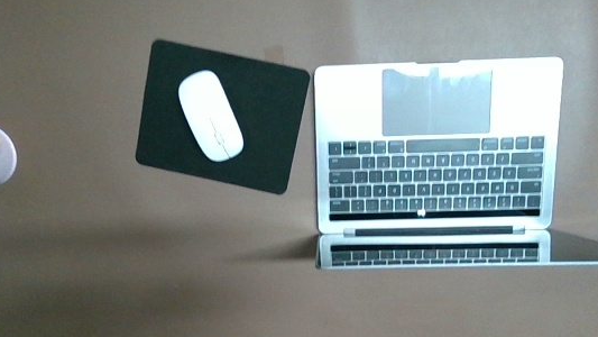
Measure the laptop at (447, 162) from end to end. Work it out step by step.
Real span ≈ 30.3 cm
Edge pixels: (317, 165), (556, 160)
Span in pixels = sqrt((556 - 317)^2 + (165 - 160)^2) = 239 px
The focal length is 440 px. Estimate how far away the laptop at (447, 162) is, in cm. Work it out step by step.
Distance from the camera = focal length * real span / span in pixels = 440 * 30.3 / 239 = 55.8 cm
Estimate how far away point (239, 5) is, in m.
0.537
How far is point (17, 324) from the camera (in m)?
0.634
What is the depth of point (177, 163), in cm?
57.6
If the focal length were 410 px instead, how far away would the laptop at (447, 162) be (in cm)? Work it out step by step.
Distance from the camera = focal length * real span / span in pixels = 410 * 30.3 / 239 = 52.0 cm
